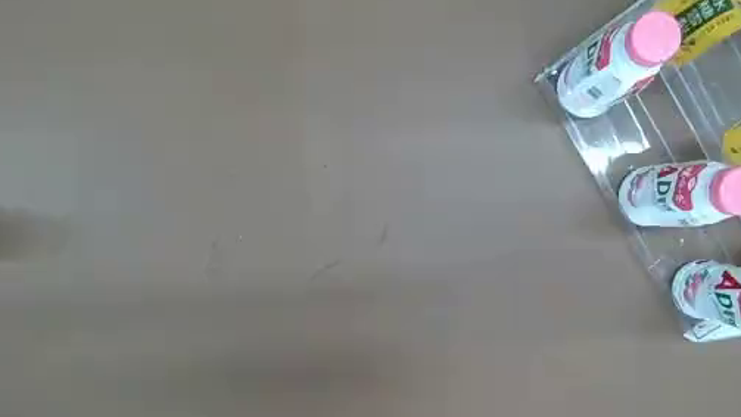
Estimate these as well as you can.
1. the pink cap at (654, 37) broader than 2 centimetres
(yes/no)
Yes.
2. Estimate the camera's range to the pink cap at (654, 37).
44.3 centimetres.
